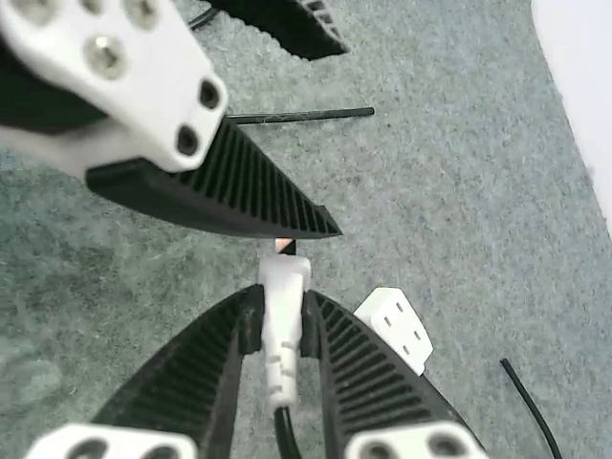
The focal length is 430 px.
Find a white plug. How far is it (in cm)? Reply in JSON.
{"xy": [385, 311], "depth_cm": 24.3}
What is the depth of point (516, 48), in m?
0.41
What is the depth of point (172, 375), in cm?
9.0
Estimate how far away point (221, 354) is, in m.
0.10
